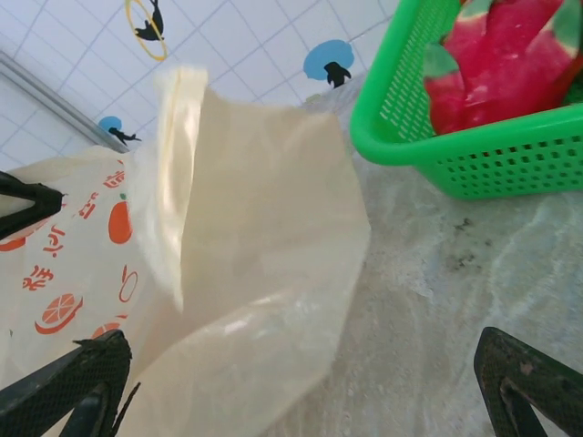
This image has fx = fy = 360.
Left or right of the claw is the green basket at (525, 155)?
right
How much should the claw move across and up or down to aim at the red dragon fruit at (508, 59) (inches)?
right: 5.0 and up: 2.6
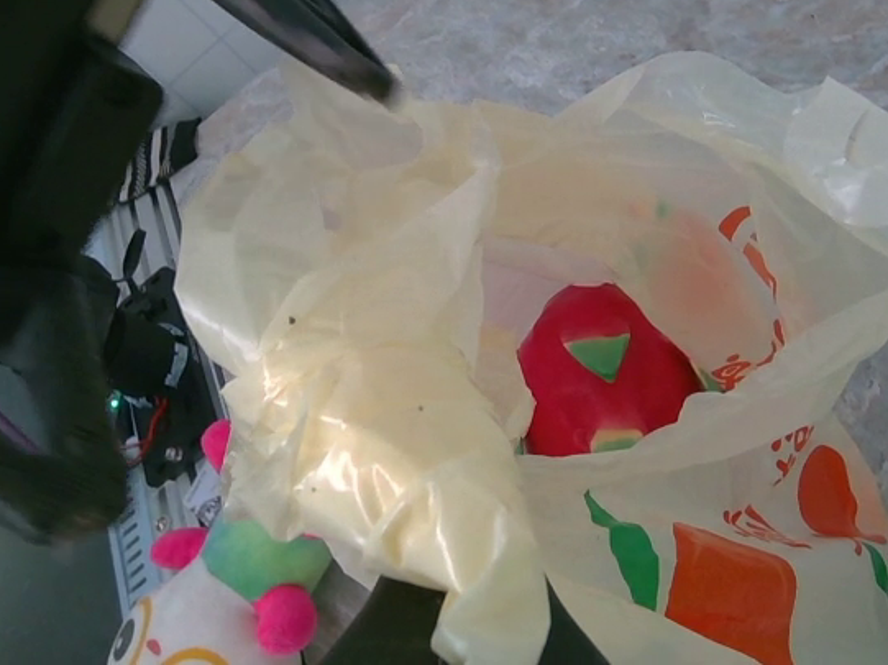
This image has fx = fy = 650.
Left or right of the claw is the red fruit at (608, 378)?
right
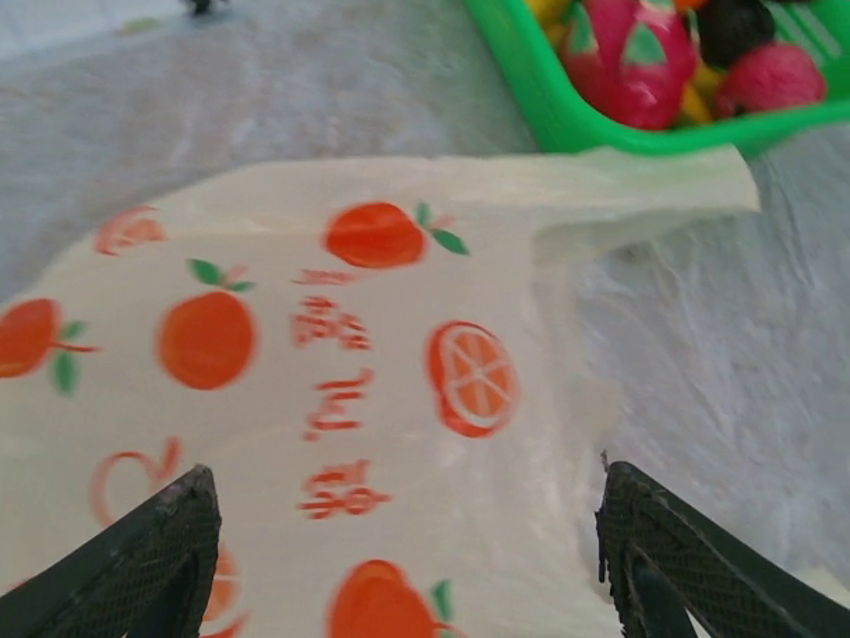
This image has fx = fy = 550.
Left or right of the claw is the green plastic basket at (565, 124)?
right
